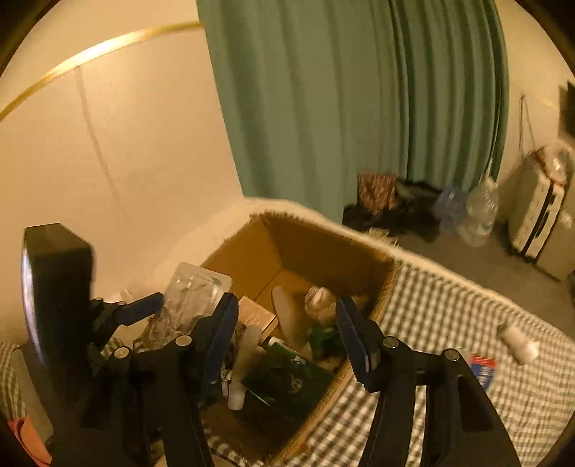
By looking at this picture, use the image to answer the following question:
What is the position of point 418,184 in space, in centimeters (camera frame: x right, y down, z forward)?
(116.6, -49.2, 169.0)

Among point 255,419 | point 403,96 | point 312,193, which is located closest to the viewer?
point 255,419

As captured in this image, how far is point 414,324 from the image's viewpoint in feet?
0.970

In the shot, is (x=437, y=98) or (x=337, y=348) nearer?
(x=337, y=348)

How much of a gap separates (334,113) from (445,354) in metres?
1.003

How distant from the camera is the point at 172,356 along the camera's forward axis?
0.207 feet

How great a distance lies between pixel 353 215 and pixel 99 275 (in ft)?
4.371

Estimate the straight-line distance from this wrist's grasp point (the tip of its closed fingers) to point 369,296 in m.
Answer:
0.195

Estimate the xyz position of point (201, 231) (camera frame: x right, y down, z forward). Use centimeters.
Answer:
(-22.6, -1.9, 55.0)

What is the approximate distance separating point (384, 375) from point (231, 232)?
1.668 feet

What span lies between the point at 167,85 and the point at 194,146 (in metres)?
0.168

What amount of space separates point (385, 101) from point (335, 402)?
5.513 ft

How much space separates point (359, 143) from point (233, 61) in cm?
89.4

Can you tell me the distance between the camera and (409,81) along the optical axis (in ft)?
3.927

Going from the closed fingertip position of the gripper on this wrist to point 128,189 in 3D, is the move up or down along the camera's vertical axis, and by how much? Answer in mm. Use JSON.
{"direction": "up", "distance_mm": 142}

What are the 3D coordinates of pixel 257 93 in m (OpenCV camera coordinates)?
(-0.094, -0.451, 0.571)

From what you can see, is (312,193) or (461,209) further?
(461,209)

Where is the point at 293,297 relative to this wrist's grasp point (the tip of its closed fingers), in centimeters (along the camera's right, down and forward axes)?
(0.9, 6.3, 24.1)

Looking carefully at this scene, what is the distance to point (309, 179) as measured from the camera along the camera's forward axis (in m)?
0.901

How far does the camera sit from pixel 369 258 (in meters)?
0.245

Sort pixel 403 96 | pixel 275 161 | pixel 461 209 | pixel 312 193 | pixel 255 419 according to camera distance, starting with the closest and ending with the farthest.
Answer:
pixel 255 419 → pixel 275 161 → pixel 312 193 → pixel 461 209 → pixel 403 96

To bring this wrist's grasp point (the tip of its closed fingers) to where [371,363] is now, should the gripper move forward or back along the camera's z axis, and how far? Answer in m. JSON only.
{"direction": "back", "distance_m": 0.060}

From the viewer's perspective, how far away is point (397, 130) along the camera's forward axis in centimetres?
147.3

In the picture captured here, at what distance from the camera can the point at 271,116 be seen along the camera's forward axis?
0.650 meters

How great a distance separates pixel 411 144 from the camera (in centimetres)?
152.3

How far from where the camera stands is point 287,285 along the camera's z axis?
0.387 meters

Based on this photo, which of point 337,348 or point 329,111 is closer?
point 337,348
